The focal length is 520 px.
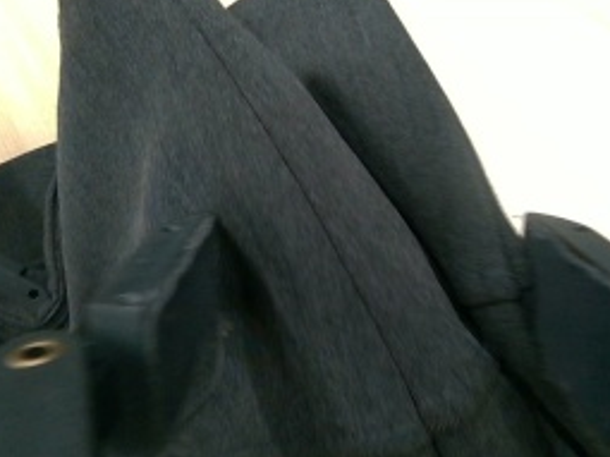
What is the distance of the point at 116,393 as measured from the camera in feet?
0.224

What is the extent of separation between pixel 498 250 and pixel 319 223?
0.127 ft

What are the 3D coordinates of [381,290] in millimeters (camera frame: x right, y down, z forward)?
(15, 12, 101)

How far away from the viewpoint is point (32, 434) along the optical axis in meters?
0.052

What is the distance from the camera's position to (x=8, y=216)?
0.224m

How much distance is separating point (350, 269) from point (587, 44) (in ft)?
0.628

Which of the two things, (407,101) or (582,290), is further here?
(407,101)

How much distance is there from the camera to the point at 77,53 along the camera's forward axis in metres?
0.135

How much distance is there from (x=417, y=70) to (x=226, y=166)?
0.184ft

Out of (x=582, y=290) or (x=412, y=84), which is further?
(x=412, y=84)

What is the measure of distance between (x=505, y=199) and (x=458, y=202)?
3.59 inches

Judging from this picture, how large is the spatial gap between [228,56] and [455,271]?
0.069 meters

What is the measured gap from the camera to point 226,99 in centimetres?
11.3

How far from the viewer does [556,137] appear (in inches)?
8.15

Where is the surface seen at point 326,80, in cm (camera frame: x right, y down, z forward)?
(0.6, -4.0, 14.0)

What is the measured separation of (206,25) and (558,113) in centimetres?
15.9

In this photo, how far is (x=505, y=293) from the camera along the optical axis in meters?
0.103

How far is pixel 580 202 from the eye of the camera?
0.194 metres

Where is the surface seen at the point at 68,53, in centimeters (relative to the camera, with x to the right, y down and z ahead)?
(-6.2, -4.6, 13.7)

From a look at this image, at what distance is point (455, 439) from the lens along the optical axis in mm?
94
